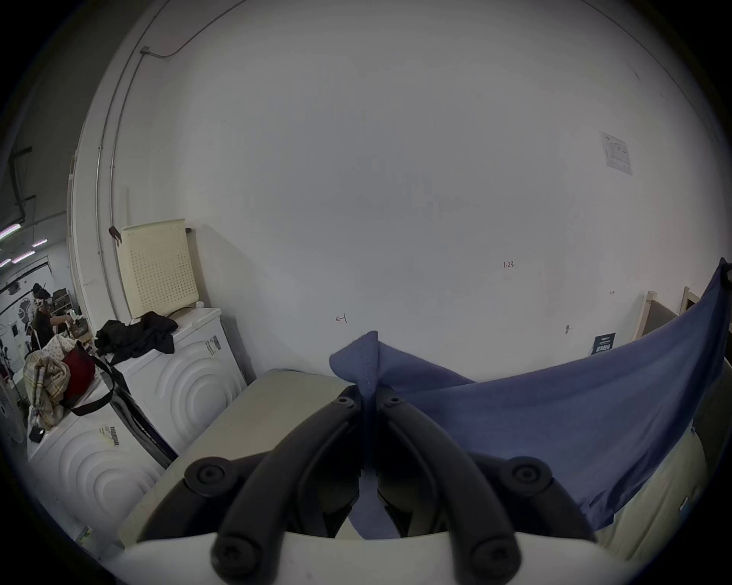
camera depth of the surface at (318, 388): 33.0 inches
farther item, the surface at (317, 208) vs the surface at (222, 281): the surface at (222, 281)
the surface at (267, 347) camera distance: 40.5 inches
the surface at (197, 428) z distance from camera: 24.7 inches
